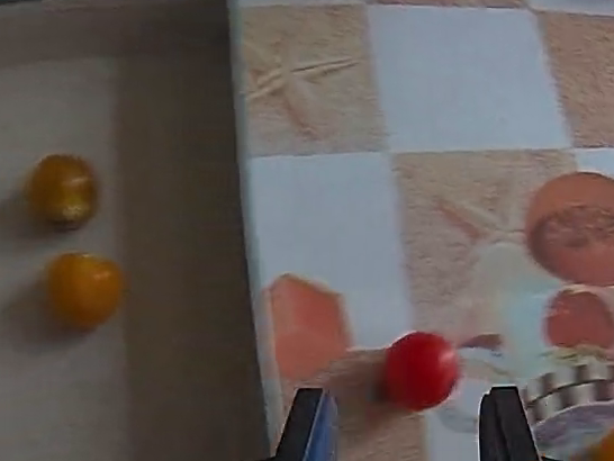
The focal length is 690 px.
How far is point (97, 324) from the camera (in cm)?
17.2
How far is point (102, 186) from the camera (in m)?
0.197
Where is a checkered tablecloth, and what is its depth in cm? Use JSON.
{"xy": [469, 69], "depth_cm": 24.5}
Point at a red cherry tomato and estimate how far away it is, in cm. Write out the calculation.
Position in the image: (421, 371)
Edge pixels: (421, 332), (421, 409)
Span in the image = 409 - 332 = 77 px
Real span: about 2.2 cm
Distance = focal length * real span / span in the image = 690 * 2.2 / 77 = 19.7 cm
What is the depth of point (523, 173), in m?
0.232
